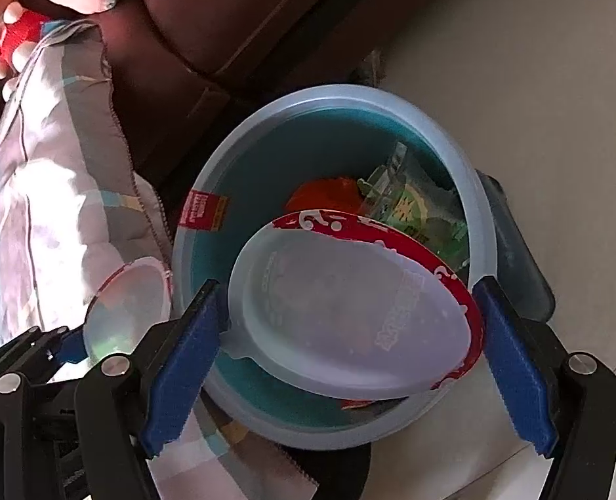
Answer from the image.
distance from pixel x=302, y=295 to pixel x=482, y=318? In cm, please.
4.9 cm
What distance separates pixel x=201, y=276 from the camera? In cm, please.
31.2 cm
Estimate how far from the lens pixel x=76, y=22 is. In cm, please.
41.3 cm
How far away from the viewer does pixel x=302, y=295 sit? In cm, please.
11.0 cm
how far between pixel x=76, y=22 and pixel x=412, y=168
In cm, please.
48.2 cm
